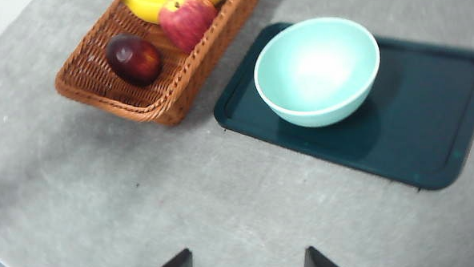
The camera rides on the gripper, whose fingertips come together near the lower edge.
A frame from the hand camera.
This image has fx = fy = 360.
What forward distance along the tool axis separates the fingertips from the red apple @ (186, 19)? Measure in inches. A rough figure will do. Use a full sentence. Along the tool axis, the red apple @ (186, 19) sits beyond the tool tip by 14 in.
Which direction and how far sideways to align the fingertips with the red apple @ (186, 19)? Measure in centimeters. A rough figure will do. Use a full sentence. The side-to-side move that centers the gripper on the red apple @ (186, 19) is 7 cm to the left.
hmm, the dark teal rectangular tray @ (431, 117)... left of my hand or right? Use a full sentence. To grasp the dark teal rectangular tray @ (431, 117), the jaws have to slide right.
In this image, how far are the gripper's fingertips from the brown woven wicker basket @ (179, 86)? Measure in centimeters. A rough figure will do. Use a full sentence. Measured at the fingertips, my distance to the brown woven wicker basket @ (179, 86) is 30 cm.
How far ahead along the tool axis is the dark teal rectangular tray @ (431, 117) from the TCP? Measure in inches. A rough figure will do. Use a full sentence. Moving straight along its axis, the tool tip reaches the level of the dark teal rectangular tray @ (431, 117) after 10 in.
